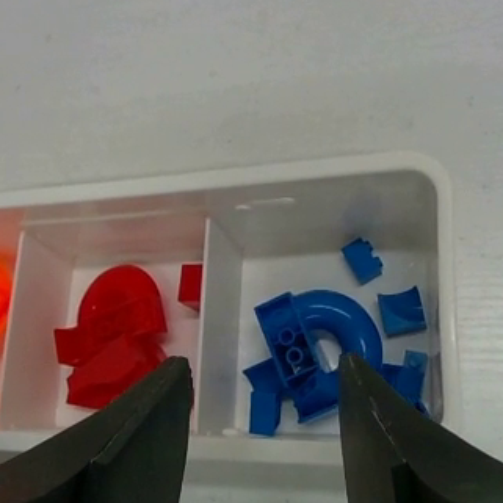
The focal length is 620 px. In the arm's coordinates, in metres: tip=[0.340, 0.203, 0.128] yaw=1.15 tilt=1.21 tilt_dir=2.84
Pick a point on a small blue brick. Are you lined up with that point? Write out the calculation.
Small blue brick: at (367, 267)
Going straight down, the gripper lands at: (351, 416)
Gap right in the image ≈ 0.012 m
Gap up in the image ≈ 0.057 m
Image right, in the arm's axes = (cos(yaw), sin(yaw)) = (cos(1.15), sin(1.15)) = (0.408, 0.913)
Image up, in the arm's axes = (-sin(yaw), cos(yaw)) = (-0.913, 0.408)
Move = gap right × image right + gap up × image up = 0.012 × (0.408, 0.913) + 0.057 × (-0.913, 0.408) = (-0.047, 0.034) m
Target = tip + move = (0.340, 0.203) + (-0.047, 0.034) = (0.293, 0.237) m
Distance to move = √((-0.047)² + 0.034²) = 0.058 m
Lined up (within 0.02 m)? 0.058 ≥ 0.02, so no
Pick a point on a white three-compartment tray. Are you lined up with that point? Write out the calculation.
White three-compartment tray: at (267, 227)
Going straight down, the gripper lands at: (351, 416)
Gap right in the image ≈ -0.024 m
Gap up in the image ≈ 0.071 m
Image right, in the arm's axes = (cos(yaw), sin(yaw)) = (cos(1.15), sin(1.15)) = (0.408, 0.913)
Image up, in the arm's axes = (-sin(yaw), cos(yaw)) = (-0.913, 0.408)
Move = gap right × image right + gap up × image up = -0.024 × (0.408, 0.913) + 0.071 × (-0.913, 0.408) = (-0.075, 0.007) m
Target = tip + move = (0.340, 0.203) + (-0.075, 0.007) = (0.265, 0.210) m
Distance to move = √((-0.075)² + 0.007²) = 0.075 m
Lined up (within 0.02 m)? 0.075 ≥ 0.02, so no
